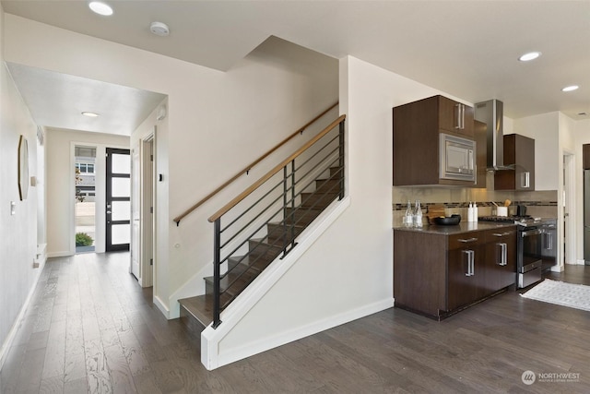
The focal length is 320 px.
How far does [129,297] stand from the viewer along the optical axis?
3898 millimetres

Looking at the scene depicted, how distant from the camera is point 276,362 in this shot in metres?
2.35

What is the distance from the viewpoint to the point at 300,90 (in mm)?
4168

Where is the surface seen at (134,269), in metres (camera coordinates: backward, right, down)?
(-4.97, -2.54, 1.15)

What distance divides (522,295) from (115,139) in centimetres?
817

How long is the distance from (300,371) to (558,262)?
199 inches

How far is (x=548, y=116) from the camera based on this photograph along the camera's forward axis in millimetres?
5227

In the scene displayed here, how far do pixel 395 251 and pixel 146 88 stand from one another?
10.1 feet

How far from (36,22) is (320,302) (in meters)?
3.29

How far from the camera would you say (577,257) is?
562cm

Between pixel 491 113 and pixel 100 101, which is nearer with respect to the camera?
pixel 100 101

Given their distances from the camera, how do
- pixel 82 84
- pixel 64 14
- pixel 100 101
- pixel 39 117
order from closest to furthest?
pixel 64 14
pixel 82 84
pixel 100 101
pixel 39 117

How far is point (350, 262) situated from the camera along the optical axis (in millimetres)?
3123

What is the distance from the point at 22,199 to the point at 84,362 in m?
1.90

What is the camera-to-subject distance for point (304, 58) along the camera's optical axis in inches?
153

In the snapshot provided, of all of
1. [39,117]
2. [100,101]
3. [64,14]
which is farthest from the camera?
[39,117]

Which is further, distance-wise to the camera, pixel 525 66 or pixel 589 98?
pixel 589 98

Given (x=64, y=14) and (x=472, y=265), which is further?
(x=472, y=265)

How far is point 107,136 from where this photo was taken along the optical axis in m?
7.25

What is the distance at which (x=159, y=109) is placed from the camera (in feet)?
11.1

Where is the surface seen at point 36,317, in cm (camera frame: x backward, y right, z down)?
(-324, -266, 124)

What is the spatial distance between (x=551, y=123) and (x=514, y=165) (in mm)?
1166

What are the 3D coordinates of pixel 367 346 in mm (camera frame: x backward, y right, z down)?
(-2578, 592, 1222)
